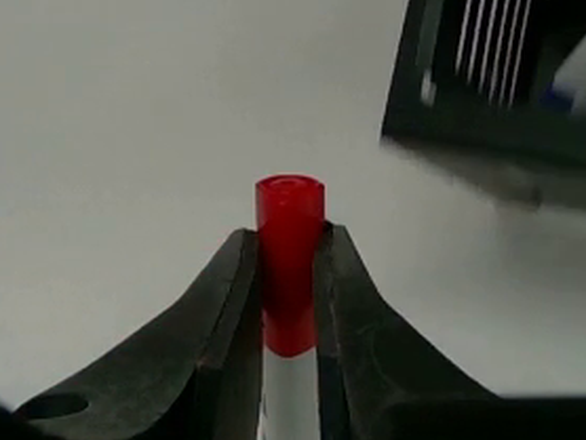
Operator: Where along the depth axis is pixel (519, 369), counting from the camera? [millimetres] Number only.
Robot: 338
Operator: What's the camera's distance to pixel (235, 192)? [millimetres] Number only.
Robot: 414
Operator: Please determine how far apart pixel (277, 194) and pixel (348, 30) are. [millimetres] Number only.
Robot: 268
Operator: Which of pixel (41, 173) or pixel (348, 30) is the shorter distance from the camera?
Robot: pixel (348, 30)
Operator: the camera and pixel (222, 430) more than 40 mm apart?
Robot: yes
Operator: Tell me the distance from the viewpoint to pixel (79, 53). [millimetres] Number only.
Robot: 479
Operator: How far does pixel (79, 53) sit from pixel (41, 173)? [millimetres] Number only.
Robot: 72
